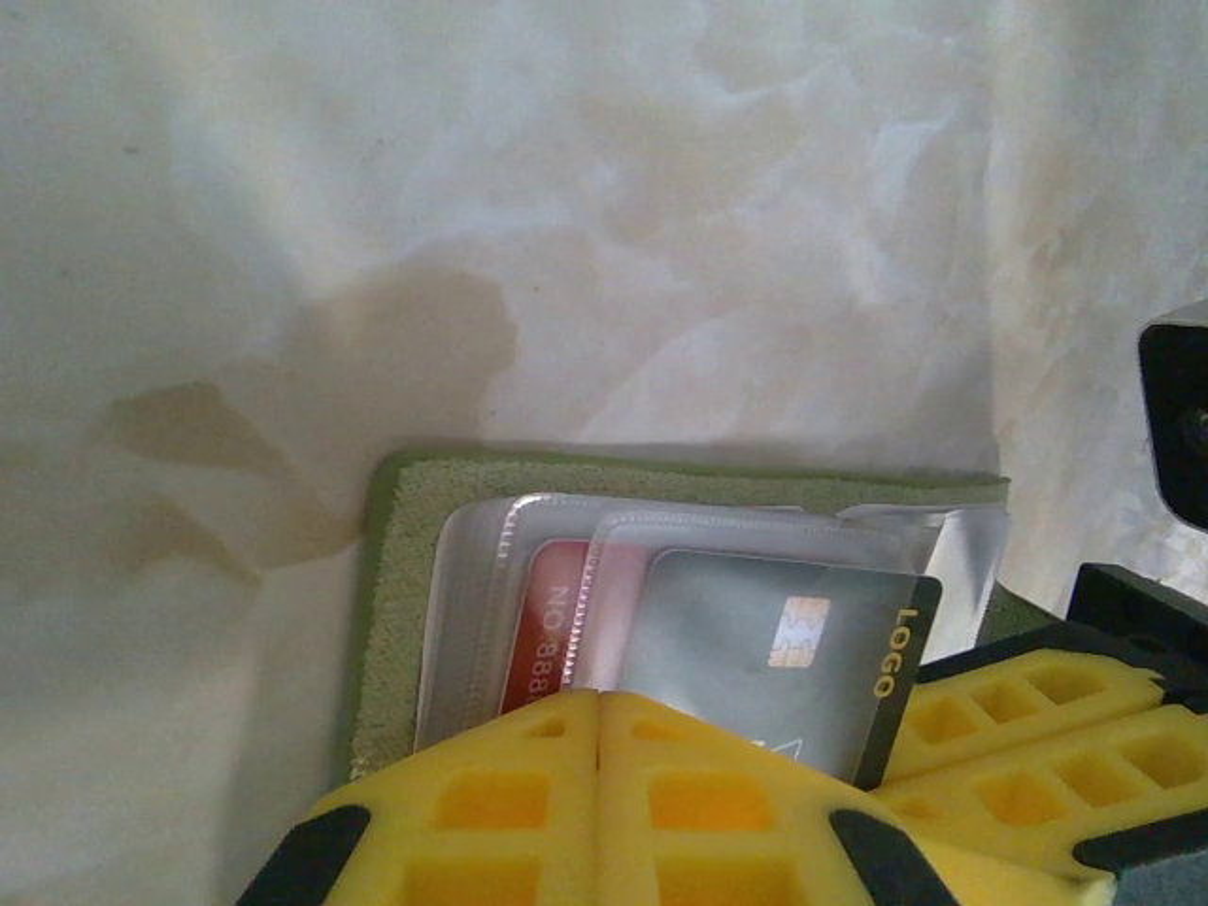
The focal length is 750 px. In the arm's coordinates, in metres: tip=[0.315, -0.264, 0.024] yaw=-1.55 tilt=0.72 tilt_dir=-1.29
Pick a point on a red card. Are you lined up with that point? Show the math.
Red card: pixel (536, 604)
Going straight down, the gripper lands at: (550, 695)
Offset right in the picture ≈ -0.007 m
Offset up in the picture ≈ 0.019 m
Picture right, in the arm's axes = (cos(yaw), sin(yaw)) = (cos(-1.55), sin(-1.55)) = (0.021, -1.000)
Picture up, in the arm's axes = (-sin(yaw), cos(yaw)) = (1.000, 0.021)
Move = offset right * picture right + offset up * picture up = -0.007 * (0.021, -1.000) + 0.019 * (1.000, 0.021) = (0.019, 0.007) m
New position = tip + move = (0.315, -0.264) + (0.019, 0.007) = (0.334, -0.257) m
Length of the move = sqrt(0.019^2 + 0.007^2) = 0.02025 m
Lined up (within 0.02 m)? 0.02025 >= 0.02, so no
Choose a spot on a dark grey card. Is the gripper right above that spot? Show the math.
Dark grey card: pixel (755, 652)
Going straight down, the gripper lands at: (550, 695)
Offset right in the picture ≈ 0.023 m
Offset up in the picture ≈ 0.005 m
Picture right, in the arm's axes = (cos(yaw), sin(yaw)) = (cos(-1.55), sin(-1.55)) = (0.021, -1.000)
Picture up, in the arm's axes = (-sin(yaw), cos(yaw)) = (1.000, 0.021)
Move = offset right * picture right + offset up * picture up = 0.023 * (0.021, -1.000) + 0.005 * (1.000, 0.021) = (0.005, -0.023) m
New position = tip + move = (0.315, -0.264) + (0.005, -0.023) = (0.320, -0.287) m
Length of the move = sqrt(0.005^2 + (-0.023)^2) = 0.024 m
Lined up (within 0.02 m)? 0.024 >= 0.02, so no
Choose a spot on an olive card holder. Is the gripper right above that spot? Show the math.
Olive card holder: pixel (397, 567)
Going straight down, the gripper lands at: (550, 695)
Offset right in the picture ≈ -0.021 m
Offset up in the picture ≈ 0.025 m
Picture right, in the arm's axes = (cos(yaw), sin(yaw)) = (cos(-1.55), sin(-1.55)) = (0.021, -1.000)
Picture up, in the arm's axes = (-sin(yaw), cos(yaw)) = (1.000, 0.021)
Move = offset right * picture right + offset up * picture up = -0.021 * (0.021, -1.000) + 0.025 * (1.000, 0.021) = (0.025, 0.022) m
New position = tip + move = (0.315, -0.264) + (0.025, 0.022) = (0.340, -0.242) m
Length of the move = sqrt(0.025^2 + 0.022^2) = 0.033 m
Lined up (within 0.02 m)? 0.033 >= 0.02, so no
